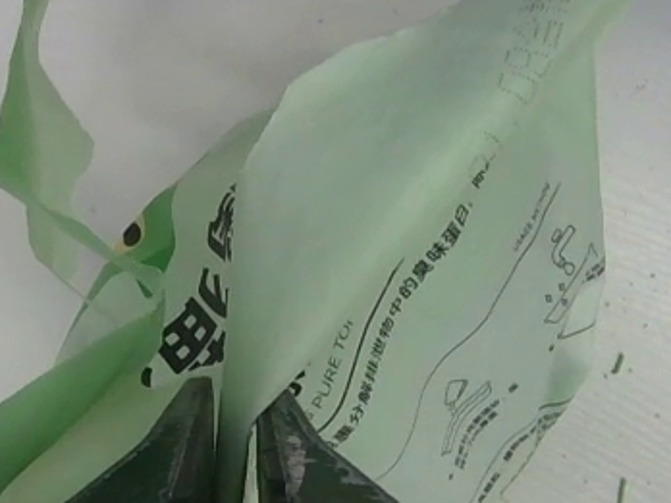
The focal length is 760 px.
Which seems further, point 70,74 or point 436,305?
point 70,74

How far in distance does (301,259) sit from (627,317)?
9.49 inches

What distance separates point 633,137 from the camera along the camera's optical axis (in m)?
0.326

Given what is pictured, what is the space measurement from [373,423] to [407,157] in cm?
8.3

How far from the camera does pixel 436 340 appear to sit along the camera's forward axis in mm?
183

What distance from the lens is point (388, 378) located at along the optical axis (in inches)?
6.92

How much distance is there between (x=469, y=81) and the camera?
0.122 m

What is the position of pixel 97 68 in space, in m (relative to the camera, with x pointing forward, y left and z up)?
(0.358, 0.115, 0.089)

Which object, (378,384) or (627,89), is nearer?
(378,384)

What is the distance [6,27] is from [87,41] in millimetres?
45

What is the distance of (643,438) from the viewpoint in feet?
1.044

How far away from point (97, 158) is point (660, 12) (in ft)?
0.828

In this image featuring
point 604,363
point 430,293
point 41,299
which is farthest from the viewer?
point 41,299

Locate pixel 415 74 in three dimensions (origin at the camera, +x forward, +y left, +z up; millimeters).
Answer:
(122, -12, 28)

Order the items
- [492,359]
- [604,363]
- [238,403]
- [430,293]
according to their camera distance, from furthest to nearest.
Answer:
[604,363]
[492,359]
[430,293]
[238,403]

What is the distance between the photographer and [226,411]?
116 millimetres

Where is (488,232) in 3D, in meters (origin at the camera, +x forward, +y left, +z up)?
(0.178, -0.035, 0.004)

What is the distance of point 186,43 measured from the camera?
35.3 cm

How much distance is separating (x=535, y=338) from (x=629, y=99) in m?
0.160

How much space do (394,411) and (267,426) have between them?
7.6 cm

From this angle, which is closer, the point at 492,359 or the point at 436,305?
the point at 436,305

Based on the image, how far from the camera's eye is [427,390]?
19.1 centimetres

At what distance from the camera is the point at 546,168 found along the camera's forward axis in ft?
0.592
